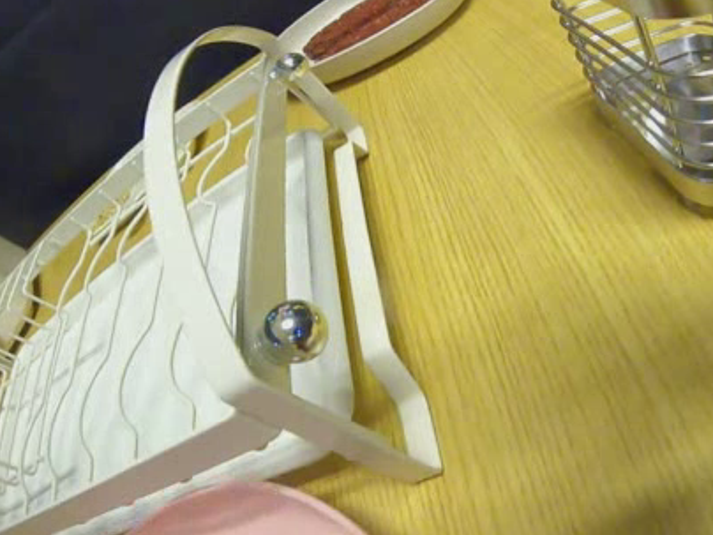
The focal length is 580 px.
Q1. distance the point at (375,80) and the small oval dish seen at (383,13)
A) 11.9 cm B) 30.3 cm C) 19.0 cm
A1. A) 11.9 cm

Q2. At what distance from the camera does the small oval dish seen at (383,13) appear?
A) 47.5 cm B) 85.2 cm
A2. A) 47.5 cm

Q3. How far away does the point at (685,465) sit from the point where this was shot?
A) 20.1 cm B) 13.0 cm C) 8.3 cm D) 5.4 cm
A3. B) 13.0 cm

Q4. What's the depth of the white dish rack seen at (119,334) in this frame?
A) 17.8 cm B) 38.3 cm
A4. B) 38.3 cm

